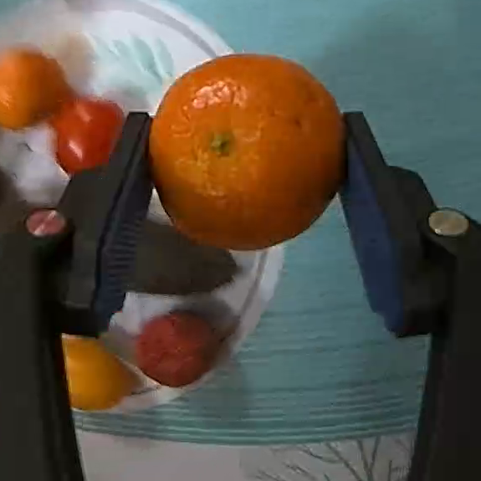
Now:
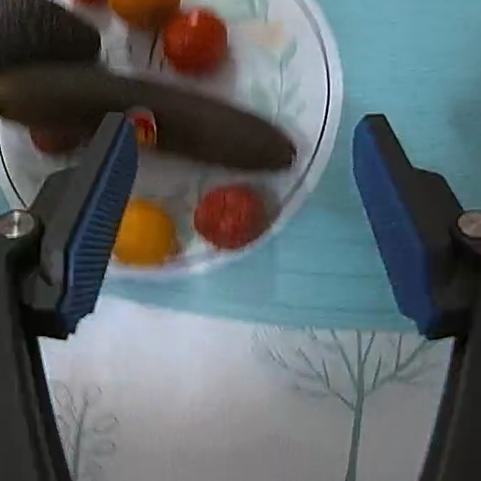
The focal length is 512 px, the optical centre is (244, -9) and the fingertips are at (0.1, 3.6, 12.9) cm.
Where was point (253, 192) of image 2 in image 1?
[201, 313]
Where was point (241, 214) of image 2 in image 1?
[193, 339]
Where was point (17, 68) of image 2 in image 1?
out of view
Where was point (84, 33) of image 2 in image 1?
out of view
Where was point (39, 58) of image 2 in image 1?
out of view
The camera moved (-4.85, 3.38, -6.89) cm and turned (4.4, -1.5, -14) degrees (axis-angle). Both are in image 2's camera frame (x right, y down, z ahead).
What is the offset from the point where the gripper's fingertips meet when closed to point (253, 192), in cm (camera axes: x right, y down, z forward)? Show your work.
In image 1: (201, 313)
Lens distortion: too large to triangulate
Estimated depth ≈ 21.9 cm
Right of the camera ≈ 0.4 cm
Down from the camera ≈ 9.1 cm
Offset = (right, down, depth) - fingertips = (0.4, 9.1, 21.9) - (0.1, 3.6, 12.9) = (0.3, 5.5, 9.0) cm
Between the fingers? no
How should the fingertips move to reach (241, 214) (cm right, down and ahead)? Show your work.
In image 1: (193, 339)
Lens distortion: too large to triangulate
Estimated depth ≈ 20.7 cm
Right of the camera ≈ -0.1 cm
Down from the camera ≈ 9.6 cm
Offset = (right, down, depth) - fingertips = (-0.1, 9.6, 20.7) - (0.1, 3.6, 12.9) = (-0.2, 6.0, 7.8) cm
Between the fingers? no
